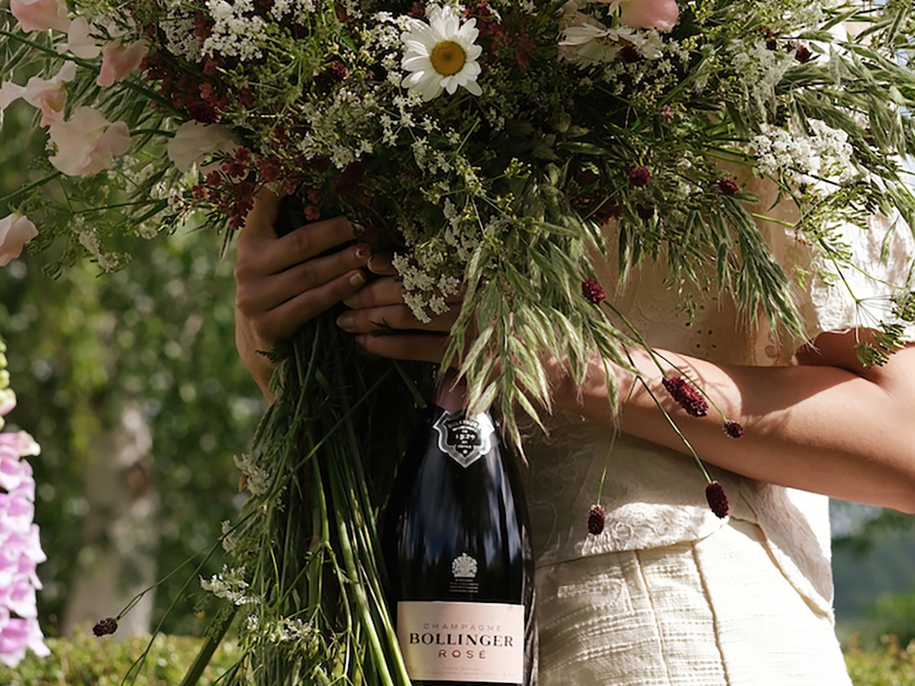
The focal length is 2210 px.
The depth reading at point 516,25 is 4.3 ft.
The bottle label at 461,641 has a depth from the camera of 4.3 ft.
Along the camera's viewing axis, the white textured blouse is 4.7 ft out.
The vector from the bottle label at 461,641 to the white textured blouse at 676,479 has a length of 0.6 ft.
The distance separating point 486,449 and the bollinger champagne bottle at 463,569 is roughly 0.3 ft.
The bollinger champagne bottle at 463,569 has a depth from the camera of 4.4 ft.
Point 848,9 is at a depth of 4.5 ft.
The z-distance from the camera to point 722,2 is 4.4 ft.
